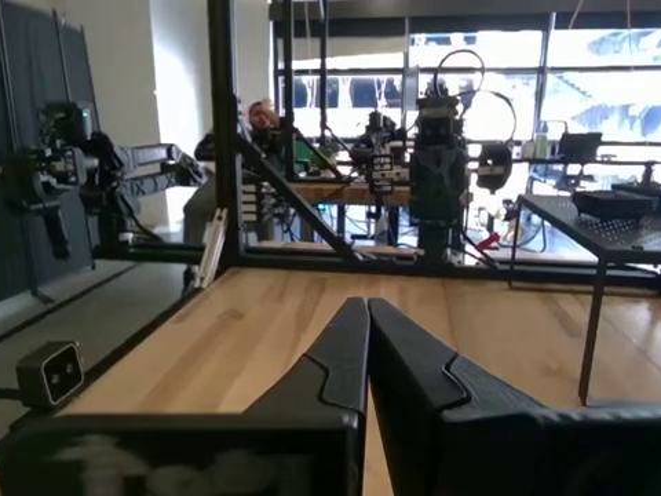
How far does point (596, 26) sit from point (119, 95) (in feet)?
14.353

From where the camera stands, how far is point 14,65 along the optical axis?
8.747 ft

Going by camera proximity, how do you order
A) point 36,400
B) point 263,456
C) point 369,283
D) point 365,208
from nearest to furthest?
point 263,456 → point 36,400 → point 369,283 → point 365,208

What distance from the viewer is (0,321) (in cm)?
254.8

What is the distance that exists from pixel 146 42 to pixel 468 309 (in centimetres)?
333.9

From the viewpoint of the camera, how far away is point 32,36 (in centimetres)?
279.6

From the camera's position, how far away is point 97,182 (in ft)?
2.676

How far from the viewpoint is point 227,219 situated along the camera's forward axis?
2.605ft

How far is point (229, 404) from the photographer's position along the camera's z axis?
418 mm

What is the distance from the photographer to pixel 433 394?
63mm

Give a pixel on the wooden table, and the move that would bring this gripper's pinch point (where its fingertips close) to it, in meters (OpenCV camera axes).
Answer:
(240, 324), offset (-0.129, 0.082, 0.479)

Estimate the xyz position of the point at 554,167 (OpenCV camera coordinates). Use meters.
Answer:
(2.217, -0.799, 4.388)

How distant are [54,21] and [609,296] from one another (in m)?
3.580

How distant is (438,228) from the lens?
75.6 cm

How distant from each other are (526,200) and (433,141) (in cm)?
15.8

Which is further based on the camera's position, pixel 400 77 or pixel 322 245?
pixel 400 77

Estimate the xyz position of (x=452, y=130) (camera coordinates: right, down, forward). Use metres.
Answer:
(0.174, -0.168, 0.636)

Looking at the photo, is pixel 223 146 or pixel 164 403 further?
pixel 223 146
